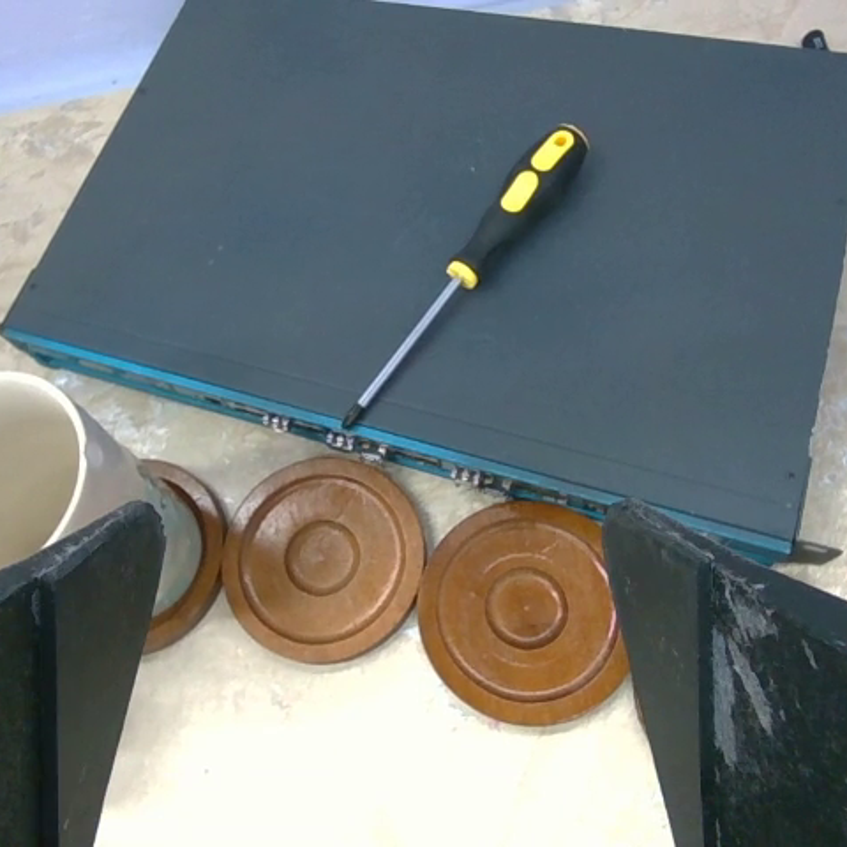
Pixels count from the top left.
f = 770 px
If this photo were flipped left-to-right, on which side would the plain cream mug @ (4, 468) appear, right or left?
right

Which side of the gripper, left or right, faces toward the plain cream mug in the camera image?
left

